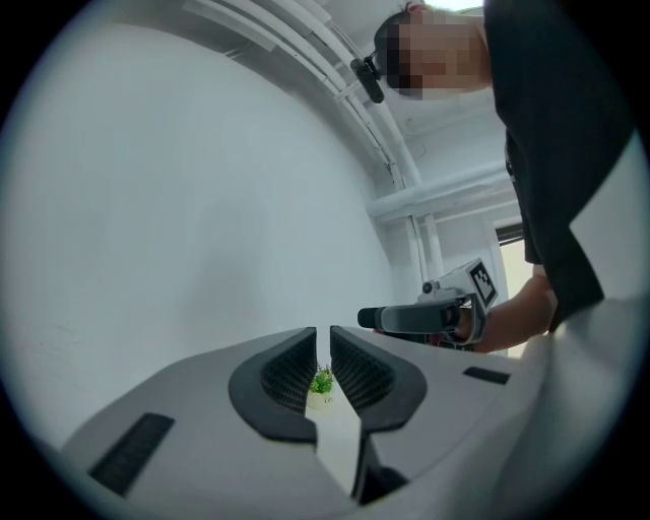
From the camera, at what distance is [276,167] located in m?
0.661

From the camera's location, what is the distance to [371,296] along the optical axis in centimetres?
114.8

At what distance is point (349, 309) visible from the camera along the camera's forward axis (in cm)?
91.2

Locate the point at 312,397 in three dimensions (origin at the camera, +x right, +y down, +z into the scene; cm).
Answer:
(-4.7, 54.4, 47.7)

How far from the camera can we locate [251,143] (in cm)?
56.3

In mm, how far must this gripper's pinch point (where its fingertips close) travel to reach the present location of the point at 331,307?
714

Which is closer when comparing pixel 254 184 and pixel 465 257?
pixel 254 184

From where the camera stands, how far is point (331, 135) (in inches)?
45.19

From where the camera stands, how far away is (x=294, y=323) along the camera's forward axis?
1.975 feet

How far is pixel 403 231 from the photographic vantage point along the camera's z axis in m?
1.616

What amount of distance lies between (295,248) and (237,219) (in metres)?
0.271

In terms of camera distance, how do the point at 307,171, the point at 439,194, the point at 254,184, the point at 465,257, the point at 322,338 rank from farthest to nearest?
the point at 465,257
the point at 439,194
the point at 307,171
the point at 322,338
the point at 254,184

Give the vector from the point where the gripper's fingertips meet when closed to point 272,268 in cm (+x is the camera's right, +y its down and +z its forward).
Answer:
(-20.9, -1.5, 46.8)

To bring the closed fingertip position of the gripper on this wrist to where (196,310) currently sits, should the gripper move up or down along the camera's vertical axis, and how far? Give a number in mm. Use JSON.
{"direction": "down", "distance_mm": 96}

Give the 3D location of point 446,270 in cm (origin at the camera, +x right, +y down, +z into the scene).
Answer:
(117.7, 11.6, 125.2)

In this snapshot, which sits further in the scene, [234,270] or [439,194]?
[439,194]

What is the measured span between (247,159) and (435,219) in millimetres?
1661

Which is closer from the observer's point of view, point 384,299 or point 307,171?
point 307,171

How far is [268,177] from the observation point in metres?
0.620

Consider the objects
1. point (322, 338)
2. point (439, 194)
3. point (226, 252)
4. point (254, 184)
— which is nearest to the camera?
point (226, 252)

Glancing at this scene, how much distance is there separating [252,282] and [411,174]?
1470 millimetres

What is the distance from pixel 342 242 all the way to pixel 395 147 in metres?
1.341

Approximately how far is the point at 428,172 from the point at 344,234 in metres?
1.259

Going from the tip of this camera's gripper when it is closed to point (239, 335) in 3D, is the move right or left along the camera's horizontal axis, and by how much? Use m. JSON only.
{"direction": "left", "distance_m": 0.287}

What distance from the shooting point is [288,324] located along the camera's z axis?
1.916 ft

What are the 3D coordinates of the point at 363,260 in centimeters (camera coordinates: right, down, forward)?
(29.3, 1.4, 113.8)

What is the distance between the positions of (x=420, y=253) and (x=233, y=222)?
1.444 meters
